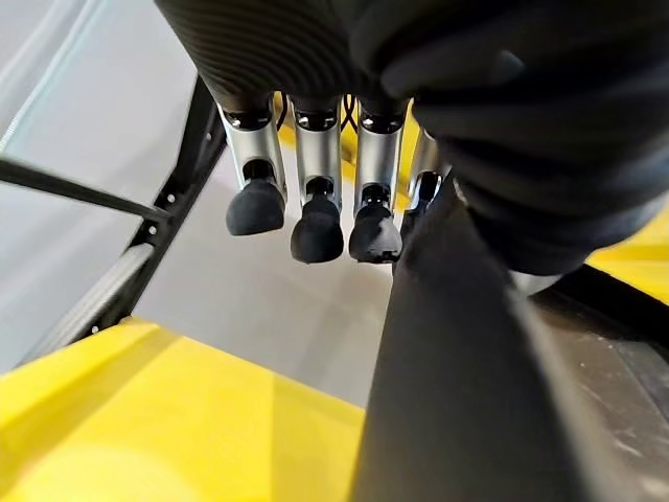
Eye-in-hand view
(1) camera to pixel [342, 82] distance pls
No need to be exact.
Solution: Approx. 8 cm.
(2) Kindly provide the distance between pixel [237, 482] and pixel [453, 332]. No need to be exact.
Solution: Approx. 12 cm.
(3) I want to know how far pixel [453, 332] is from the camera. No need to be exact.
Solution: Approx. 7 cm.
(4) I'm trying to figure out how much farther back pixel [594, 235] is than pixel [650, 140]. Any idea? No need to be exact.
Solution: Approx. 2 cm.
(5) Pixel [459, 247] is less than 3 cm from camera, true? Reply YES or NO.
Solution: NO.
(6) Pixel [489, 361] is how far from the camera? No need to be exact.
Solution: Approx. 6 cm.
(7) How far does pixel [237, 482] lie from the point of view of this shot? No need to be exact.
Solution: Approx. 13 cm.
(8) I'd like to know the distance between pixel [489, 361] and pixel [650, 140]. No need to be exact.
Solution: Approx. 4 cm.
